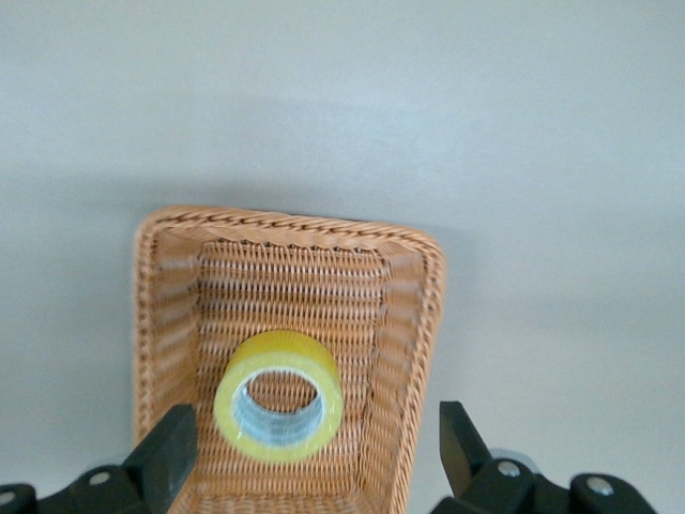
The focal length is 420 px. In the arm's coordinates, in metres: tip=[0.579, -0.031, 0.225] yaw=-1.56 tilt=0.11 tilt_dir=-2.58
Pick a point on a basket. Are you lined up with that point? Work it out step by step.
Basket: at (288, 223)
Where the gripper would land: (316, 273)
Gap right in the image ≈ -0.020 m
Gap up in the image ≈ 0.052 m
Image right, in the arm's axes = (cos(yaw), sin(yaw)) = (cos(-1.56), sin(-1.56)) = (0.011, -1.000)
Image up, in the arm's axes = (-sin(yaw), cos(yaw)) = (1.000, 0.011)
Move = gap right × image right + gap up × image up = -0.020 × (0.011, -1.000) + 0.052 × (1.000, 0.011) = (0.052, 0.021) m
New position = tip + move = (0.579, -0.031) + (0.052, 0.021) = (0.631, -0.010) m
Distance to move = √(0.052² + 0.021²) = 0.056 m
Lined up (within 0.02 m)? 0.056 ≥ 0.02, so no
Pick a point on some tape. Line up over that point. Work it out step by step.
Tape: at (282, 348)
Where the gripper would land: (316, 273)
Gap right in the image ≈ -0.032 m
Gap up in the image ≈ -0.061 m
Image right, in the arm's axes = (cos(yaw), sin(yaw)) = (cos(-1.56), sin(-1.56)) = (0.011, -1.000)
Image up, in the arm's axes = (-sin(yaw), cos(yaw)) = (1.000, 0.011)
Move = gap right × image right + gap up × image up = -0.032 × (0.011, -1.000) + (-0.061) × (1.000, 0.011) = (-0.061, 0.031) m
New position = tip + move = (0.579, -0.031) + (-0.061, 0.031) = (0.518, 0.000) m
Distance to move = √((-0.061)² + 0.031²) = 0.068 m
Already lined up (within 0.02 m)? 0.068 ≥ 0.02, so no
